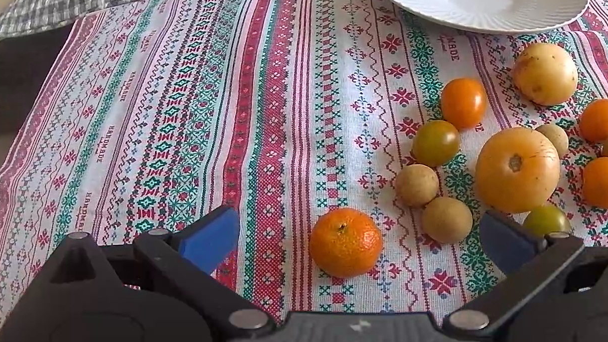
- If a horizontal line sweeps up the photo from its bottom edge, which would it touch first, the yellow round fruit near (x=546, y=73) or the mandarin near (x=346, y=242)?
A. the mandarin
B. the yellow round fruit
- A
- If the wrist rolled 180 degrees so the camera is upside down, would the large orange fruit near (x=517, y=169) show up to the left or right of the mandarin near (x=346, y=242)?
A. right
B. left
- B
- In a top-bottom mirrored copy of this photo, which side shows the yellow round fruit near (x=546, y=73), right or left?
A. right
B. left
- A
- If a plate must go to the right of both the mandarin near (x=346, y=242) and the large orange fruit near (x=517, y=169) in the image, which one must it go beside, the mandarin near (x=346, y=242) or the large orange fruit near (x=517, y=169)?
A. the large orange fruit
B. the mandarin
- A
